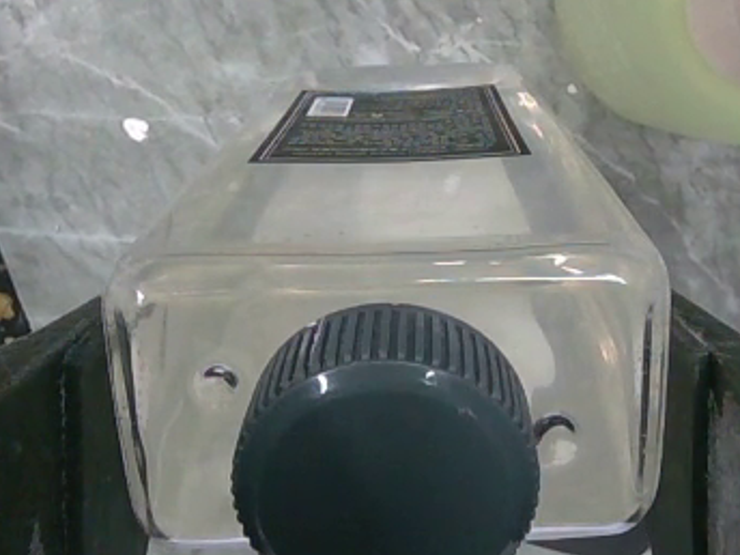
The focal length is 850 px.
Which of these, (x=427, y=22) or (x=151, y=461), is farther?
(x=427, y=22)

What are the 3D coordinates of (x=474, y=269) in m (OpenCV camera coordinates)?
(0.013, -0.001, 0.108)

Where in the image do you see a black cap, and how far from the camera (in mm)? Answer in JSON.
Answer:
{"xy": [386, 461], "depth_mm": 96}

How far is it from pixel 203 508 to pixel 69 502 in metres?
0.024

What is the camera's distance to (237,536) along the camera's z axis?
0.399 ft

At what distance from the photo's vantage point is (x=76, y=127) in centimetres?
35.6

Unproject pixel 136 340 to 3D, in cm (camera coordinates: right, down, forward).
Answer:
(-2.9, 0.8, 11.2)

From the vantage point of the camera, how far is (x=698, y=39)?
19.9 cm

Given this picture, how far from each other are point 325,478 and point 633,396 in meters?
0.043

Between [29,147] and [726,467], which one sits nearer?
[726,467]

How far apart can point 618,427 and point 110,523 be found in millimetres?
66

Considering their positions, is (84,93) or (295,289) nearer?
(295,289)

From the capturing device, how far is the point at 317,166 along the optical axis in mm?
150

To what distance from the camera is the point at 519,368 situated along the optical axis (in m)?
0.111

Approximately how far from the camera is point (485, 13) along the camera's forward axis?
33.6cm

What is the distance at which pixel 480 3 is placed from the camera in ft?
1.099

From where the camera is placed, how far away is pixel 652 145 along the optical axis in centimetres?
34.6

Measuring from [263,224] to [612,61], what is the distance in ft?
0.583
